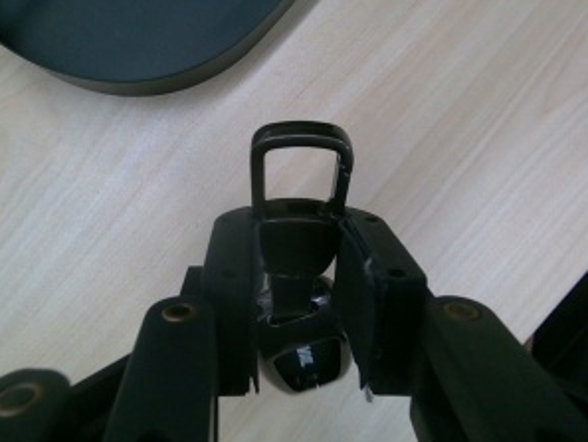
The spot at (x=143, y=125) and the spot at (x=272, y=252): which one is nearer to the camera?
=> spot at (x=272, y=252)
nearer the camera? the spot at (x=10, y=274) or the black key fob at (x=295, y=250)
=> black key fob at (x=295, y=250)
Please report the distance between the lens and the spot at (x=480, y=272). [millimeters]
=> 219
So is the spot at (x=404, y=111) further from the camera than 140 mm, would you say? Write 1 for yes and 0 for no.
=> 1
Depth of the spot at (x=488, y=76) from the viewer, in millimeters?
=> 211
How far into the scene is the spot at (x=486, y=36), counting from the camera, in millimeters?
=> 209
